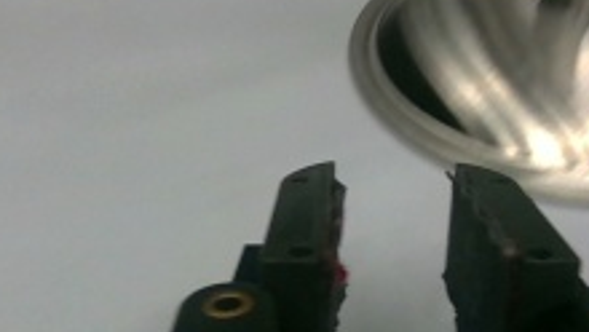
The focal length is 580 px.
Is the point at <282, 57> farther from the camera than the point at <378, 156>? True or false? True.
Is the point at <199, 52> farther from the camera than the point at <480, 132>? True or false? True.
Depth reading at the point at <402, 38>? Approximately 19.7 centimeters.
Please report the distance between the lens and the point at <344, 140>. Approximately 17.3 centimeters.
